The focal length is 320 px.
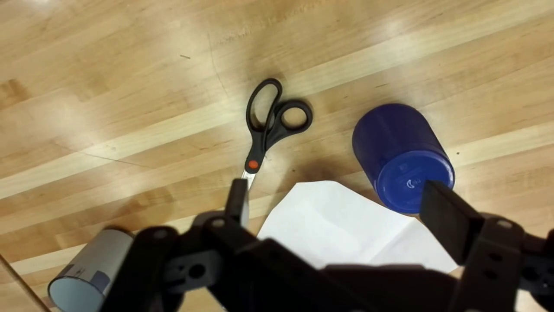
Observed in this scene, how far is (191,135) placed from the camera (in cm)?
37.8

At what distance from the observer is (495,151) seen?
346 mm

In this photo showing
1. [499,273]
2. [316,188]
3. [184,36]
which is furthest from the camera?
[316,188]

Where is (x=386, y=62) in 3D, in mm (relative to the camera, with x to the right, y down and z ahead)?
(109, -94, 317)

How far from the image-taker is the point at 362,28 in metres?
0.31

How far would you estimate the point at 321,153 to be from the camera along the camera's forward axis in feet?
1.20

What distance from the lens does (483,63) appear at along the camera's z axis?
308mm

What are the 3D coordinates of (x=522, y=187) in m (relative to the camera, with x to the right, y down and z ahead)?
(0.279, 0.036, 0.361)

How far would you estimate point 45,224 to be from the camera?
470 mm

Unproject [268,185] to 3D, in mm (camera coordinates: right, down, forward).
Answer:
(-12, 36, 393)

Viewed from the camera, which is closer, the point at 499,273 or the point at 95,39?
the point at 499,273

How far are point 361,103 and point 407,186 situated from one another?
0.359ft

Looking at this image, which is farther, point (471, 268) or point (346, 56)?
point (346, 56)

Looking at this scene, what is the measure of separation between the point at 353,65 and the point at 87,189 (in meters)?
0.38

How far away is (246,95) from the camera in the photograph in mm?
347

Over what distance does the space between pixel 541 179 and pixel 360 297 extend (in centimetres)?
39.3

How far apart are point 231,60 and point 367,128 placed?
6.17 inches

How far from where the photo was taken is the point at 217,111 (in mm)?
360

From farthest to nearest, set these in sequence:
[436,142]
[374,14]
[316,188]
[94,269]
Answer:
[94,269] > [316,188] > [374,14] > [436,142]

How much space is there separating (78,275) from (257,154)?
26.5 cm

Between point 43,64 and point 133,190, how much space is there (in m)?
0.18

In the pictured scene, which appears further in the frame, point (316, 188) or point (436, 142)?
point (316, 188)

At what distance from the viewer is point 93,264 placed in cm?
40.2
